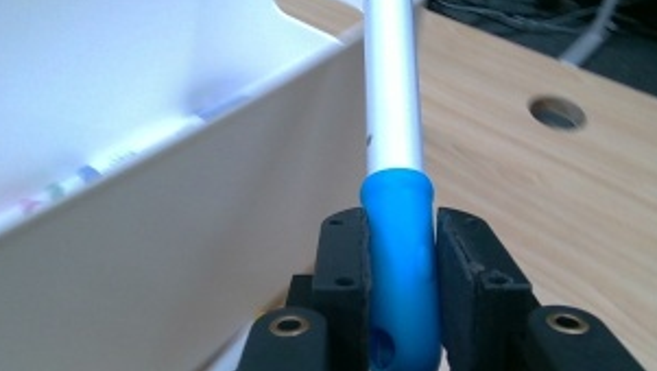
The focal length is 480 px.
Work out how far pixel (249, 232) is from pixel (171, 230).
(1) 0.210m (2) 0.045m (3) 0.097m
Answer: 2
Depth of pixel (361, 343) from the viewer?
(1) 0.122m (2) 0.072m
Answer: 2
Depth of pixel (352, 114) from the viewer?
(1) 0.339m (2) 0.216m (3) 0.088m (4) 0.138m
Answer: 2
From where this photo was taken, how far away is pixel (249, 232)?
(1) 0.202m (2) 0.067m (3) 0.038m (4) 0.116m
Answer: 1
